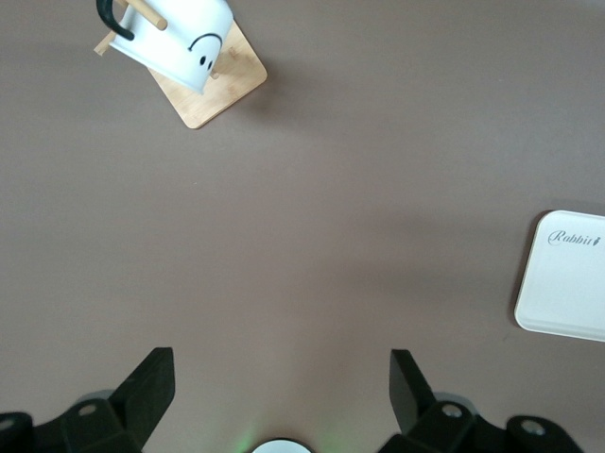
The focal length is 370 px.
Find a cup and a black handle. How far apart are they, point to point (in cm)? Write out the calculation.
Cup: pixel (181, 51), depth ≈ 33.1 cm
Black handle: pixel (118, 28), depth ≈ 30.2 cm
Difference in the image plane ≈ 4.4 cm
Depth difference = 33.1 − 30.2 = 2.9 cm
Distance = √(difference in the image plane² + depth difference²) = √(4.4² + 2.9²) = 5.3 cm
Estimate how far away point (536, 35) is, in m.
0.579
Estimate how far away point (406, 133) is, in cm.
61.2
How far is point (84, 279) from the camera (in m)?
0.675
